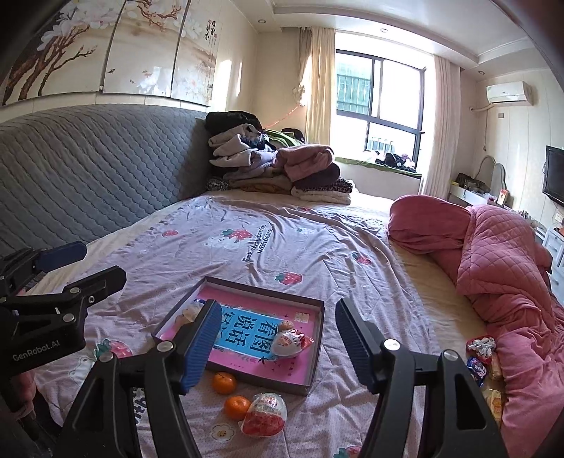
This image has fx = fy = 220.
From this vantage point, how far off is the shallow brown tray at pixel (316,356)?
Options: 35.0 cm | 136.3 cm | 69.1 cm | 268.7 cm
35.0 cm
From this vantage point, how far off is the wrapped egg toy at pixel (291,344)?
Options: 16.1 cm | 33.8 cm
33.8 cm
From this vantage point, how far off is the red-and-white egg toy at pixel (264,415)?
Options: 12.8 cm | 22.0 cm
22.0 cm
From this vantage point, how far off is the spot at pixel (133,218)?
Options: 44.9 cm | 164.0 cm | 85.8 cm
85.8 cm
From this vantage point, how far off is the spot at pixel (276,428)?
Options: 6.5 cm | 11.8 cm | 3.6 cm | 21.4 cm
21.4 cm
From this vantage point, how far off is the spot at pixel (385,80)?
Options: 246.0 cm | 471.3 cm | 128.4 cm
246.0 cm
